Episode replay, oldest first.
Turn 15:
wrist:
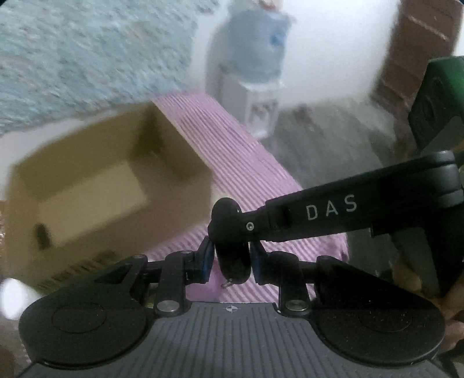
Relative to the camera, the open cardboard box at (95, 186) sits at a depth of 34 cm.
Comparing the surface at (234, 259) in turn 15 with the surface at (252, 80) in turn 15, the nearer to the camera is the surface at (234, 259) in turn 15.
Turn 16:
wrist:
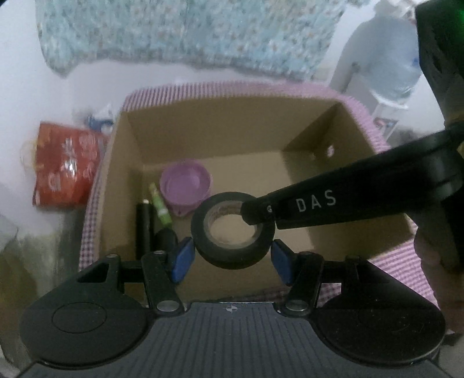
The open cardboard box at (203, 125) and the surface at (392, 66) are 90 cm apart.
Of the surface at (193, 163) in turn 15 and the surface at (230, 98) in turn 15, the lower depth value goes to the surface at (193, 163) in turn 15.
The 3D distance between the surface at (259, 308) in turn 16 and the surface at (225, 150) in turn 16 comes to 28 cm.
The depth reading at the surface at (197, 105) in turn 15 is 53 cm.
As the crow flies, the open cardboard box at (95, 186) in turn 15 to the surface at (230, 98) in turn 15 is 91 cm.
